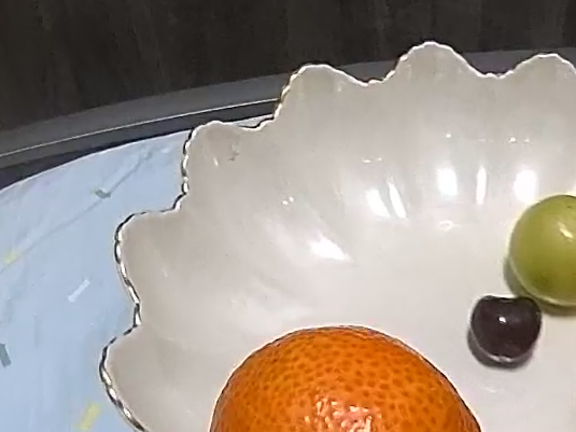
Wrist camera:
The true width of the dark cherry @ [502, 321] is 2.9 cm.
